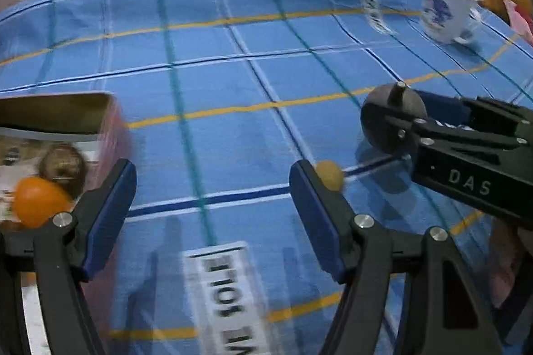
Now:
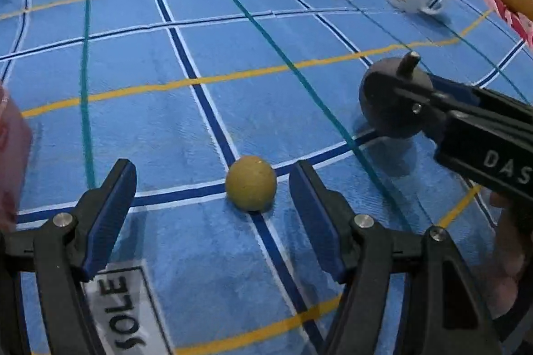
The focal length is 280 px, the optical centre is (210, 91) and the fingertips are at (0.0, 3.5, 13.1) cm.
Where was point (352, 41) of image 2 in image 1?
[395, 71]
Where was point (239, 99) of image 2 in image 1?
[311, 119]
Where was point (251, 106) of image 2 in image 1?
[321, 125]
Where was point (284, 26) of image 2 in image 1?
[340, 59]
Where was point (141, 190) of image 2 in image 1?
[237, 188]
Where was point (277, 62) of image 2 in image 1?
[337, 90]
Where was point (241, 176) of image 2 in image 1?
[319, 176]
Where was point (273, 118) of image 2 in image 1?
[338, 134]
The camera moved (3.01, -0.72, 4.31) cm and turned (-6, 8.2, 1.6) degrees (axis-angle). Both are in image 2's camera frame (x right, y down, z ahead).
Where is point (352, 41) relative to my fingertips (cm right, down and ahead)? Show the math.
Match in image 1: (395, 71)
Lens distortion: too large to triangulate
Estimated depth ≈ 24.5 cm
Right of the camera ≈ 13.8 cm
Down from the camera ≈ -4.9 cm
From the fingertips = (right, down, depth) − fingertips = (13.8, -4.9, 24.5) − (0.0, 3.5, 13.1) = (13.8, -8.4, 11.4) cm
If I closed now, would that point be between the fingertips? no
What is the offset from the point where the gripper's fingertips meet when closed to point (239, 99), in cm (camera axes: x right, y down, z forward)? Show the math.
Match in image 1: (311, 119)
Lens distortion: too large to triangulate
Estimated depth ≈ 18.4 cm
Right of the camera = (x − centre x) × depth ÷ focal length = (239 − 210) × 18.4 ÷ 280 = 1.9 cm
Down from the camera = (y − centre y) × depth ÷ focal length = (99 − 91) × 18.4 ÷ 280 = 0.5 cm
From the fingertips = (right, down, depth) − fingertips = (1.9, 0.5, 18.4) − (0.0, 3.5, 13.1) = (1.9, -3.0, 5.3) cm
If I closed now, would that point be between the fingertips? no
